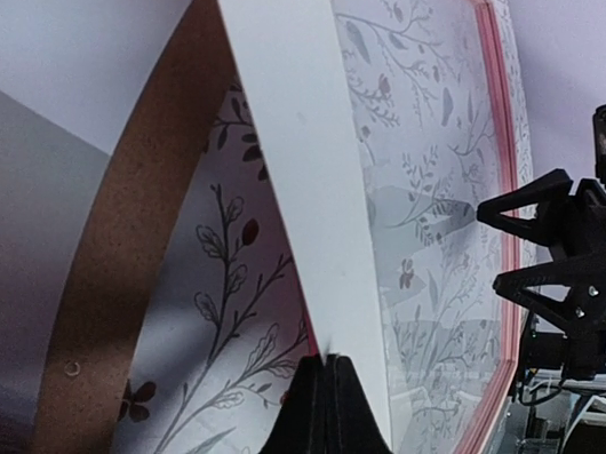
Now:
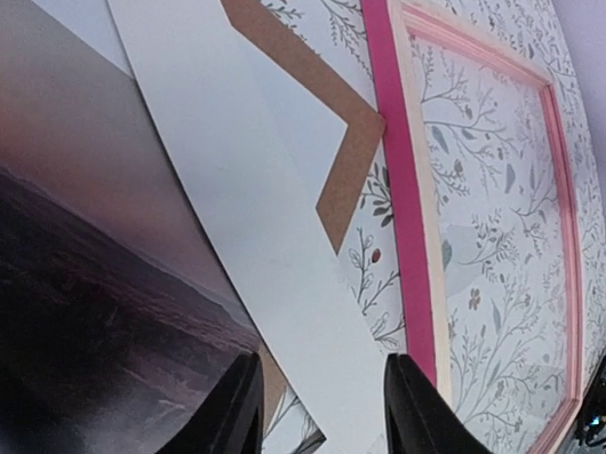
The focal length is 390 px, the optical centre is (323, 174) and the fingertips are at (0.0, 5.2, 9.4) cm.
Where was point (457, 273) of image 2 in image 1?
[384, 241]
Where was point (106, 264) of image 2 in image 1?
out of view
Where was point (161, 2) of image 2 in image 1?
out of view
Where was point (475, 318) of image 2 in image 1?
[407, 299]
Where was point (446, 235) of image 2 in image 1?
[369, 186]
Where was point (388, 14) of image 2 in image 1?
out of view
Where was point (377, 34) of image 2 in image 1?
out of view
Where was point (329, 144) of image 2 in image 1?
[160, 29]
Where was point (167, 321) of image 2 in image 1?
out of view
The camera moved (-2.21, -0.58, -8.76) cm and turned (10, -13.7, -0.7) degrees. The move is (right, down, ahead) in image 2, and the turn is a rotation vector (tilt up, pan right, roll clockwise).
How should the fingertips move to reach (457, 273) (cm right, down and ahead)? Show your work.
In image 1: (384, 241)
Lens distortion: too large to triangulate
Depth by eye ≈ 24.2 cm
Right of the camera ≈ 8.9 cm
Down from the camera ≈ 6.6 cm
Offset = (right, down, depth) - fingertips = (8.9, 6.6, 24.2) - (0.0, 5.2, 9.4) = (8.9, 1.4, 14.8) cm
If I closed now, would that point be between the fingertips? no
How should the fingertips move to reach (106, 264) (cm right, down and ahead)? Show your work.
In image 1: out of view, so can't triangulate
Depth by eye ≈ 11.2 cm
Right of the camera ≈ -7.1 cm
Down from the camera ≈ 3.0 cm
Offset = (right, down, depth) - fingertips = (-7.1, 3.0, 11.2) - (0.0, 5.2, 9.4) = (-7.1, -2.2, 1.8) cm
If I closed now, would that point be between the fingertips? no
